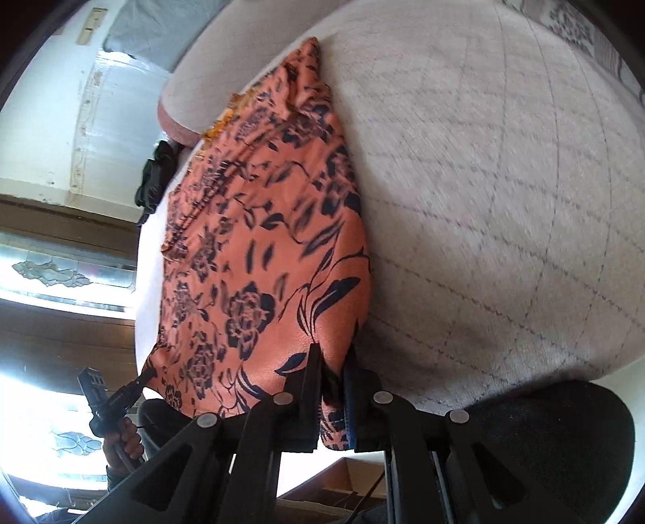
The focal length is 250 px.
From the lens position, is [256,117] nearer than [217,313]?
No

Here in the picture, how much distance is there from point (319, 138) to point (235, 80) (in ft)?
1.740

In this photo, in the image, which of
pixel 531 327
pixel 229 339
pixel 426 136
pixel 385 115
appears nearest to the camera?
pixel 531 327

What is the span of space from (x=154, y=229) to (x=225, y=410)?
29.86 inches

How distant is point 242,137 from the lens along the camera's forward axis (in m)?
0.295

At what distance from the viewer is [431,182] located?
124 mm

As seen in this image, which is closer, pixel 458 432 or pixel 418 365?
pixel 458 432

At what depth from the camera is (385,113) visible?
0.155 metres

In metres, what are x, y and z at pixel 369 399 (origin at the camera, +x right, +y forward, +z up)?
(0.015, 0.082, -0.042)

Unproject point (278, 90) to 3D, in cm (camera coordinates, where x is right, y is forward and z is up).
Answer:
(-6.3, 24.9, 25.3)

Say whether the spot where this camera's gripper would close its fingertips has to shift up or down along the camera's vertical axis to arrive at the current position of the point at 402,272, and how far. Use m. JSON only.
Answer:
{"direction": "up", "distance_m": 0.042}

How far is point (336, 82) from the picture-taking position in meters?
0.205

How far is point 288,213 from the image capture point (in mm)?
198

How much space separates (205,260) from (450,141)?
11.67 inches

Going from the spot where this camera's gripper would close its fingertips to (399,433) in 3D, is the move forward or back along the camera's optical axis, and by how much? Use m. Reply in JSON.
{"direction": "back", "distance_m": 0.068}

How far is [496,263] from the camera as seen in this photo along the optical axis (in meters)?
0.098

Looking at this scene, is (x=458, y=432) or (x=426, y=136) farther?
(x=426, y=136)

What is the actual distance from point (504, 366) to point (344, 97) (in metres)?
0.250

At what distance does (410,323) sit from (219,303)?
20.5 centimetres

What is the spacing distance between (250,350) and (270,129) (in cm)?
24.4

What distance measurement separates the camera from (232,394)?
0.202 metres

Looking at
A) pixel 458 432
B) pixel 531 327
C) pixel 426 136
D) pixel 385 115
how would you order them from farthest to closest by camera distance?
pixel 385 115 → pixel 426 136 → pixel 531 327 → pixel 458 432

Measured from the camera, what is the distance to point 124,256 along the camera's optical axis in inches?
42.68

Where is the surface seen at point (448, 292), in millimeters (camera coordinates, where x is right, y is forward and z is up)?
(61, 114, -5)

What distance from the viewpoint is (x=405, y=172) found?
0.137 metres

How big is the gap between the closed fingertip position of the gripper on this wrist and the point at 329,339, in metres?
0.018

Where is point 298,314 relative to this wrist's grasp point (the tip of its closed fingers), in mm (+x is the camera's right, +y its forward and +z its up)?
(-20, 32, 16)
